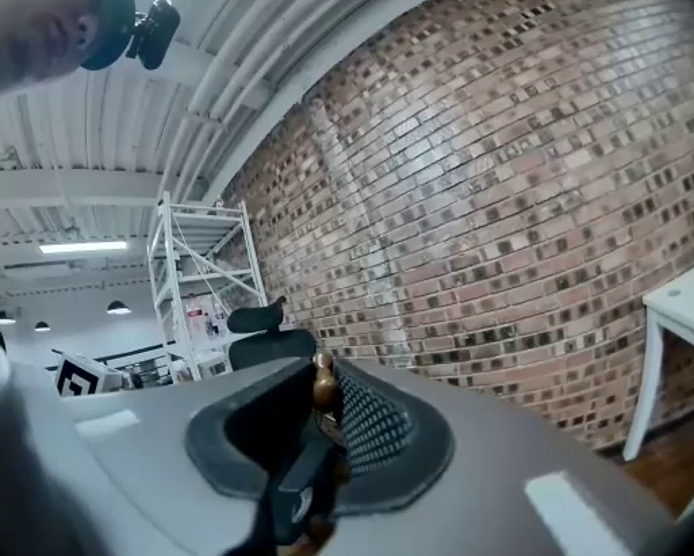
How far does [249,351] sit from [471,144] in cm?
130.3

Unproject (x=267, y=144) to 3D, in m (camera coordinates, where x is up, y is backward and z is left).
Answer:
(0.970, -1.232, 0.566)

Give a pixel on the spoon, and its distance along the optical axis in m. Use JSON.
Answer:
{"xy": [325, 387], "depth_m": 0.102}

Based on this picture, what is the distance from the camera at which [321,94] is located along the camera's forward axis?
0.922 metres

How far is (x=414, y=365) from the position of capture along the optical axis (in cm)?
88.3

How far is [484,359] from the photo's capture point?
715 mm

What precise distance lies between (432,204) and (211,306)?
1437mm

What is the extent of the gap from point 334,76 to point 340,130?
38.7 cm

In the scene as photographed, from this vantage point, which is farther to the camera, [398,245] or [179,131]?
[179,131]

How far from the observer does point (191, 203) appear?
1944mm

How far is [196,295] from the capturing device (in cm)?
123.8

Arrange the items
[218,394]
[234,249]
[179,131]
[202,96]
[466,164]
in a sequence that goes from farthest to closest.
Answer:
[234,249], [179,131], [202,96], [466,164], [218,394]

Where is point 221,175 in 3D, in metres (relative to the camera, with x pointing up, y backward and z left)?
(1.020, -1.666, 1.248)

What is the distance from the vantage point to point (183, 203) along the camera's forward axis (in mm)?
1769

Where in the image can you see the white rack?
[210,273]

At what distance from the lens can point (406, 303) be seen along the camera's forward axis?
2.852ft

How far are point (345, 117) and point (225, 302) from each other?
6.293ft

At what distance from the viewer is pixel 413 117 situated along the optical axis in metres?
0.708

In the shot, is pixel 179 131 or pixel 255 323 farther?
pixel 179 131
